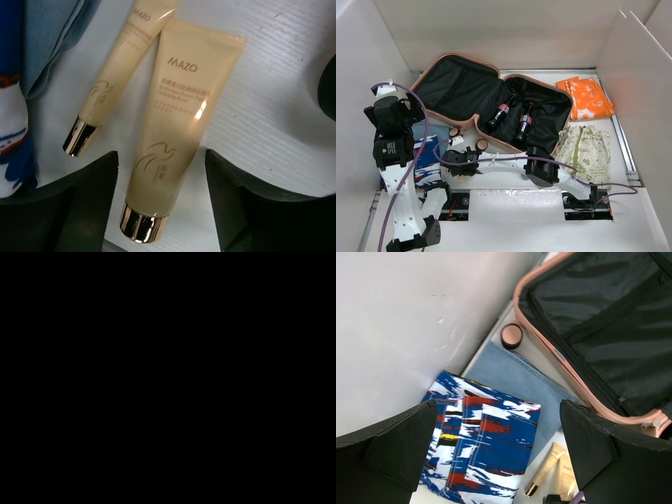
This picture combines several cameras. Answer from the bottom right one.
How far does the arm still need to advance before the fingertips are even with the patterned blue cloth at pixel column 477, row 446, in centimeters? approximately 7.8 centimeters
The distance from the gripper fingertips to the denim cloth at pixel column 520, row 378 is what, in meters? approximately 0.326 meters
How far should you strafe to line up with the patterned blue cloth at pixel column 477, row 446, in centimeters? left by 5.0 centimeters
